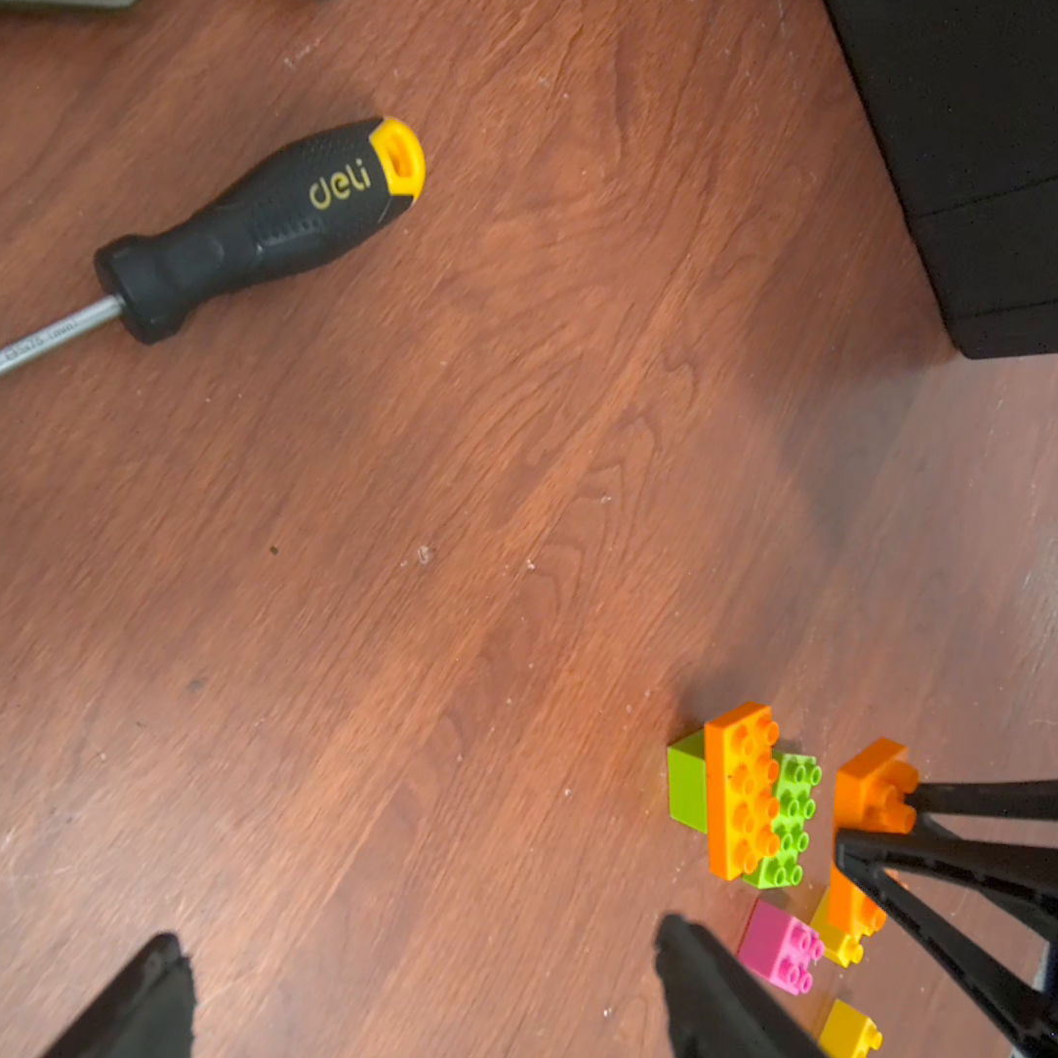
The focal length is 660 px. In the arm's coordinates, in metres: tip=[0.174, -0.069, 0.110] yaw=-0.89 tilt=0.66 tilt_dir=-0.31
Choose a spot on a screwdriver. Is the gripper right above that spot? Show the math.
Screwdriver: at (341, 183)
Where the gripper would land: (224, 717)
Offset right in the image: about 0.027 m
Offset up in the image: about 0.132 m
Image right, in the arm's axes = (cos(yaw), sin(yaw)) = (cos(-0.89), sin(-0.89)) = (0.629, -0.777)
Image up, in the arm's axes = (-sin(yaw), cos(yaw)) = (0.777, 0.629)
Move = offset right * image right + offset up * image up = 0.027 * (0.629, -0.777) + 0.132 * (0.777, 0.629) = (0.120, 0.062) m
Target = tip + move = (0.174, -0.069) + (0.120, 0.062) = (0.294, -0.007) m
Distance to move = sqrt(0.120^2 + 0.062^2) = 0.135 m
Lined up (within 0.02 m)? 0.135 >= 0.02, so no
